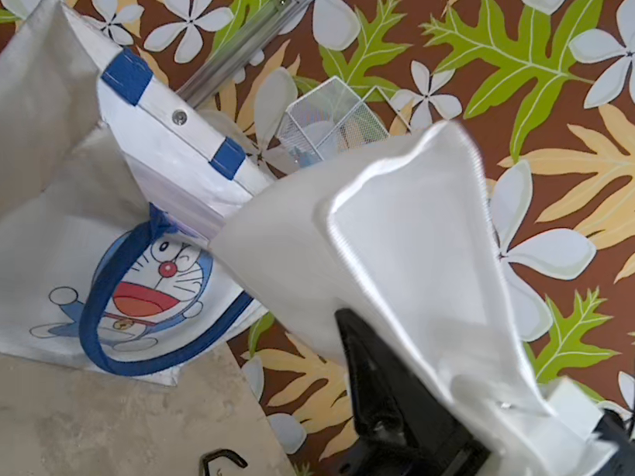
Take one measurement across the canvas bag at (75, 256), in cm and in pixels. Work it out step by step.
Real size ≈ 28.0 cm
Edges: (5, 353), (186, 105)
Apparent size = √((186 − 5)² + (353 − 105)²) = 307 px
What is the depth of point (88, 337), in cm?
45.2
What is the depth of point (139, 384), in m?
0.61
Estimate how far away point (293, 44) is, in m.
0.85
